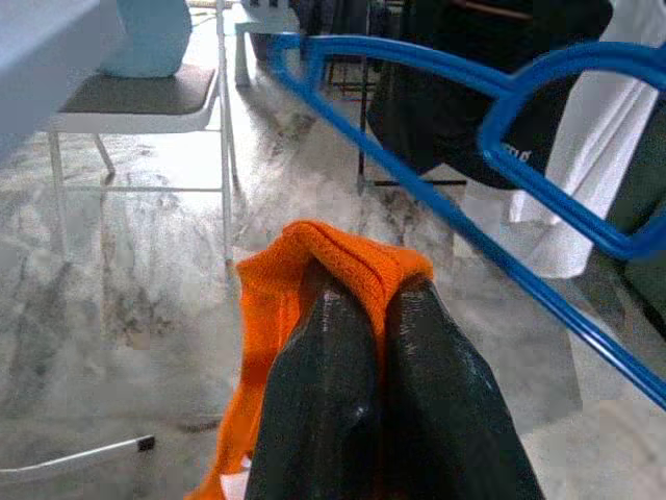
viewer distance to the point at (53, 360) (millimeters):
847
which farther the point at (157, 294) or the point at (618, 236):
point at (157, 294)
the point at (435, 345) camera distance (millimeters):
64
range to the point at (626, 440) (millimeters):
864
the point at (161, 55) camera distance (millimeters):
924
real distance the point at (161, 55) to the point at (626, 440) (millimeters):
1285
